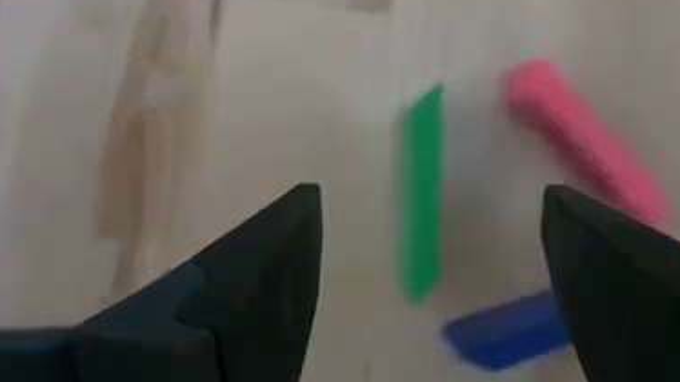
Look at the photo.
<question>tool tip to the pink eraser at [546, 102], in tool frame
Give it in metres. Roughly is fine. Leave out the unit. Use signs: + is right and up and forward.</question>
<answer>[0.03, 0.01, 0.03]</answer>
